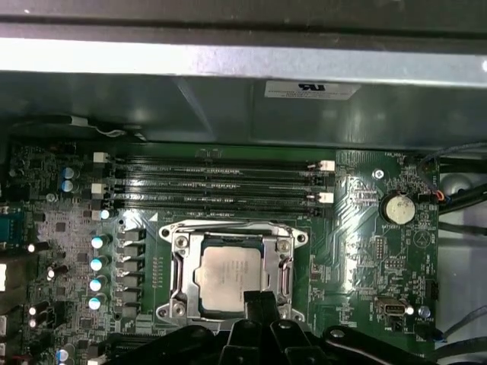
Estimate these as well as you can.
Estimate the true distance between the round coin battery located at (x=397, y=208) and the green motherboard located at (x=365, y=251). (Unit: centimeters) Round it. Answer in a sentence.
The actual distance between the round coin battery located at (x=397, y=208) and the green motherboard located at (x=365, y=251) is close to 4 cm.

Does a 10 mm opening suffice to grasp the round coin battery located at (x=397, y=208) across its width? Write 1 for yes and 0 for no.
0

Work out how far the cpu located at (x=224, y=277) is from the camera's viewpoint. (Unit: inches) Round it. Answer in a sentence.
Relative to the camera, the cpu located at (x=224, y=277) sits at a depth of 8 in.

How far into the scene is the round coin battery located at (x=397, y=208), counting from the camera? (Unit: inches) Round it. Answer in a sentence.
From where the picture was taken, the round coin battery located at (x=397, y=208) is about 8 in away.

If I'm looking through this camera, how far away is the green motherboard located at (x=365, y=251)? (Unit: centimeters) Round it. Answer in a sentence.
The estimated depth of the green motherboard located at (x=365, y=251) from the camera is 21 cm.

